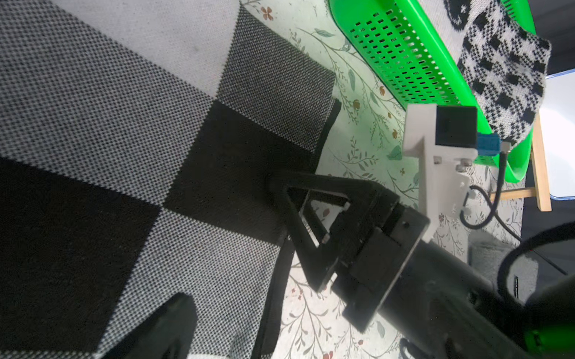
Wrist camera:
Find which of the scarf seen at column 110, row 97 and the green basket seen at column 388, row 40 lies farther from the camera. green basket
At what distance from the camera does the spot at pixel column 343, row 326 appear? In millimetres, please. 266
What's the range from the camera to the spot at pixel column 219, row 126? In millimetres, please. 192
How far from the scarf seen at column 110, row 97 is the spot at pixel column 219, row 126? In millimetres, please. 67
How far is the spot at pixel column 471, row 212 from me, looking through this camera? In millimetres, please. 434
